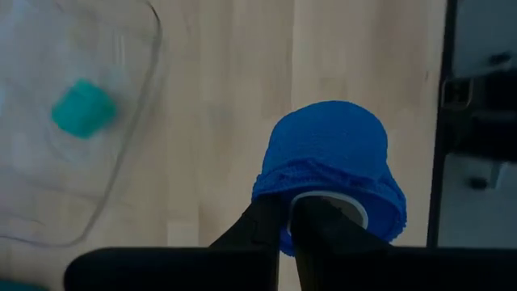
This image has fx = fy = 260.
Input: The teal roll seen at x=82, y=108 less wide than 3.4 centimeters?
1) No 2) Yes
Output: 1) No
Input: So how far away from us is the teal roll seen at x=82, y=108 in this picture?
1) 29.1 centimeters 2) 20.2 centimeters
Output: 1) 29.1 centimeters
